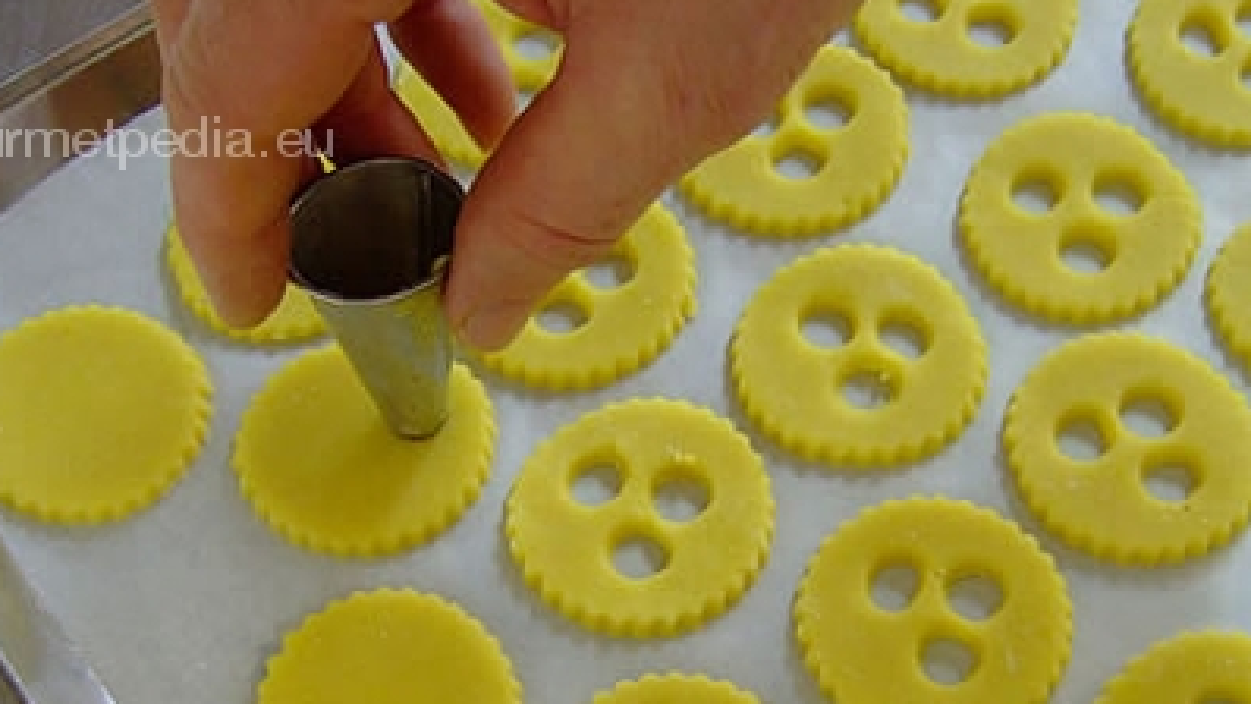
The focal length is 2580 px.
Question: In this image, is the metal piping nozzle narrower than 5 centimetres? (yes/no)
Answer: Yes

